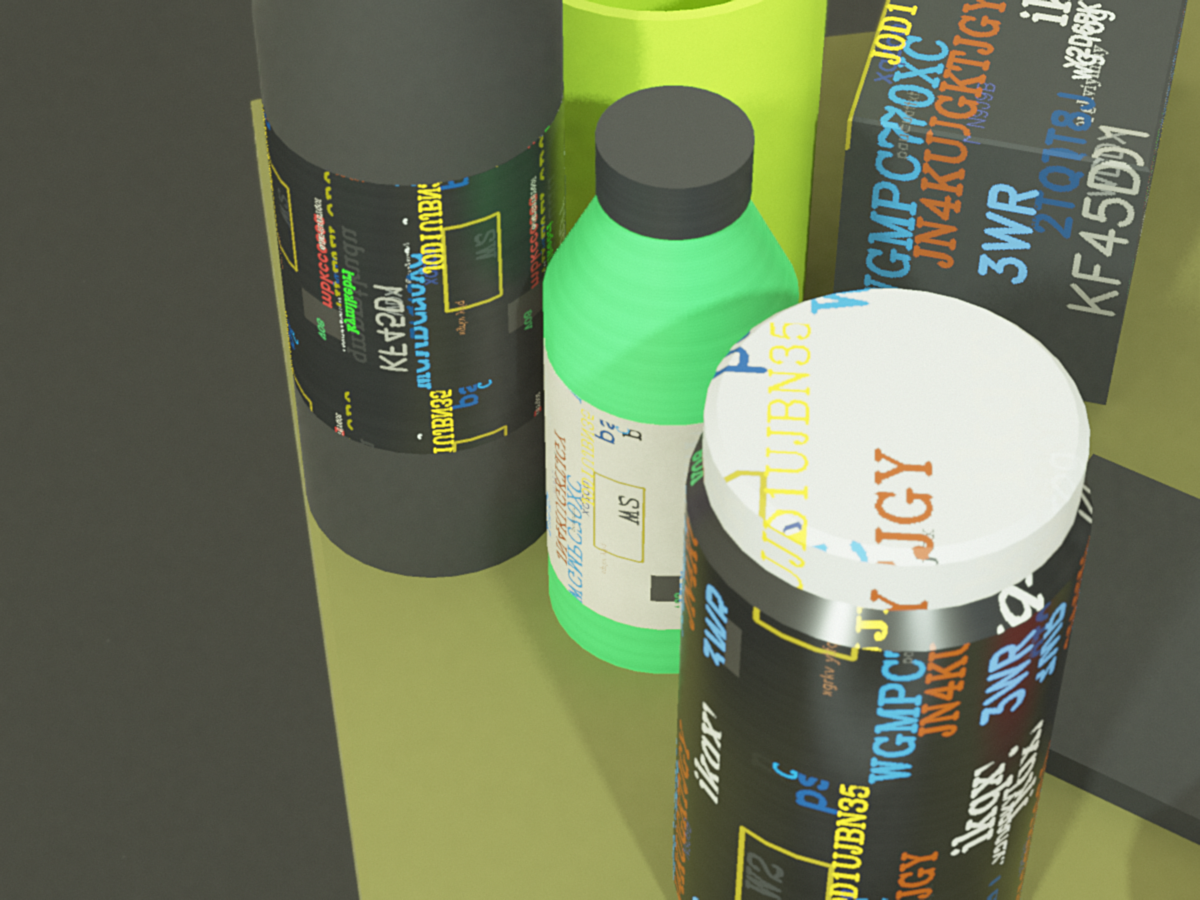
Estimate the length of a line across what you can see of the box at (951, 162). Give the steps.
Real size ~ 6.7 cm
Endpoints: (846, 141), (1146, 203)
Size in pixels = sqrt((1146 - 846)**2 + (203 - 141)**2) = 306 px
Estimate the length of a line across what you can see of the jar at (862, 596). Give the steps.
Real size ~ 6.7 cm
Endpoints: (682, 590), (1076, 604)
Size in pixels = sqrt((1076 - 682)**2 + (604 - 590)**2) = 394 px
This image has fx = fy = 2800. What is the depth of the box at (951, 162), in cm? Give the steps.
Depth = focal length * real size / size in pixels = 2800 * 6.7 / 306 = 61.3 cm
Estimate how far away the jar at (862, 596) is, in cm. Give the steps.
Depth = focal length * real size / size in pixels = 2800 * 6.7 / 394 = 47.6 cm
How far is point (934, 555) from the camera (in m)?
0.444
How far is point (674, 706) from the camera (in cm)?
59.4
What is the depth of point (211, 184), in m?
2.078
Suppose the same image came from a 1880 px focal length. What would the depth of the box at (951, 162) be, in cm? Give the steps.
Depth = focal length * real size / size in pixels = 1880 * 6.7 / 306 = 41.2 cm
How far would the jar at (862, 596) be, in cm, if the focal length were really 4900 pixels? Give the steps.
Depth = focal length * real size / size in pixels = 4900 * 6.7 / 394 = 83.3 cm
